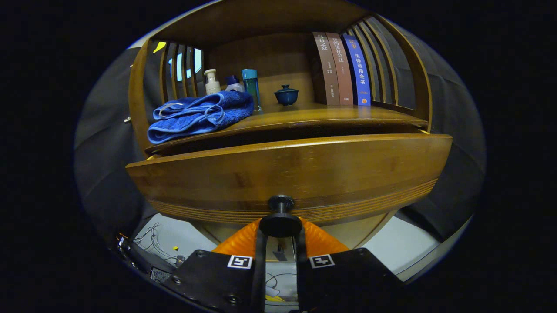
Q: Find the distance between the point at (258, 61) and the point at (258, 215). I need it in mm. Return JSON.
A: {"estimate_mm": 536}
Q: Can you see whether the point at (258, 61) or the point at (327, 208) is farther from the camera? Return JSON.
A: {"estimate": "point at (258, 61)"}
Q: the depth at the point at (258, 215)? I need it in mm. Return JSON.
A: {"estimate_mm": 144}
Q: How far into the scene is the point at (400, 192), counting from the camera? I need it in mm. Return JSON.
A: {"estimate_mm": 129}
Q: What is the direct line distance between the point at (327, 208) and the point at (400, 192)? I need it in mm. Return JSON.
A: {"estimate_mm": 102}
